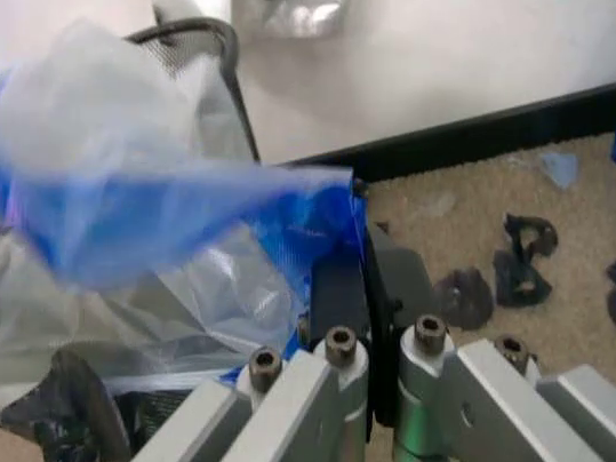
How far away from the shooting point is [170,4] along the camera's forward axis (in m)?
0.381

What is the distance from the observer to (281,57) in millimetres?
560

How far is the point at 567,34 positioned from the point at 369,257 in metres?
0.548

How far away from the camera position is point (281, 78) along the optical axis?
582mm

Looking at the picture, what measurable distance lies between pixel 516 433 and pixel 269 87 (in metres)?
0.571

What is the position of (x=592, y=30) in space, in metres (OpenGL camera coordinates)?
(0.391, 0.206, -0.497)

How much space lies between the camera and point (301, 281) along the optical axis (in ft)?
0.473

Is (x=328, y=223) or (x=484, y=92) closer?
(x=328, y=223)

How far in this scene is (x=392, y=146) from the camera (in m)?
0.640

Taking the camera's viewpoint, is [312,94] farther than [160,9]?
Yes

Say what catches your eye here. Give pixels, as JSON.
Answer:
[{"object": "bin", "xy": [191, 37]}]

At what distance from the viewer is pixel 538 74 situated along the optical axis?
0.542 m

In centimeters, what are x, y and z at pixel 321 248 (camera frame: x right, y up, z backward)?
(0.5, -0.5, -14.0)

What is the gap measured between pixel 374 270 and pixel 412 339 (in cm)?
3.0

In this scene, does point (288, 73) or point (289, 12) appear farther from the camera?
point (288, 73)

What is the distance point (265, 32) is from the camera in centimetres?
46.4

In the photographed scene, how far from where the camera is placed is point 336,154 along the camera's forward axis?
0.660 meters

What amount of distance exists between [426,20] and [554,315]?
330mm
